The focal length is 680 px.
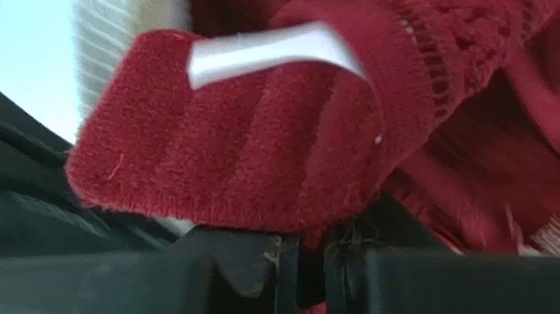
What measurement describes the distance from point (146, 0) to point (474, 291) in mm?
110

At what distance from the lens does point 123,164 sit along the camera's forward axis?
0.328 feet

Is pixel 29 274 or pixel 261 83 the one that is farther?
pixel 261 83

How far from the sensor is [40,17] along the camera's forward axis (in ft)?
0.743

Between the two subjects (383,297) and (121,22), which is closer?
(383,297)

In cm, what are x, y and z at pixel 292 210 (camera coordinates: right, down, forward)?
(0.2, 0.7, 9.4)

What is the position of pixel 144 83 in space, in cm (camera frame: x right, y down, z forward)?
(-2.1, -1.2, 10.7)

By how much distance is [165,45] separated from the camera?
11.0cm

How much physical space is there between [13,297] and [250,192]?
6.0 centimetres

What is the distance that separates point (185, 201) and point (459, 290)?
6.6 cm

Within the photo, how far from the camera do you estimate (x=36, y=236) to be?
0.412 ft

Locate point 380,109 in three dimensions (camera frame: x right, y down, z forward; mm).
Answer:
(15, -7, 102)

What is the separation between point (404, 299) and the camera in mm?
34

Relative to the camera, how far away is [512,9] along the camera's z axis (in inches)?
4.85

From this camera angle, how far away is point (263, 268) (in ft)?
0.250

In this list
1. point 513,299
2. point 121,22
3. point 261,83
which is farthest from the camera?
point 121,22

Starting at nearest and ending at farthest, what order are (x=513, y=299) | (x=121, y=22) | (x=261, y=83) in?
(x=513, y=299) < (x=261, y=83) < (x=121, y=22)

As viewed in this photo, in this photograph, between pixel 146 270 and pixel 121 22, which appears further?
pixel 121 22

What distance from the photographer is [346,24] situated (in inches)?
4.23

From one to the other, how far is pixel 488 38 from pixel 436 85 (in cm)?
1.7

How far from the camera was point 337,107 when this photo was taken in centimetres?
10.0

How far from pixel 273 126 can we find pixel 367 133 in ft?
0.047

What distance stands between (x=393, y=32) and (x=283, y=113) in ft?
0.079
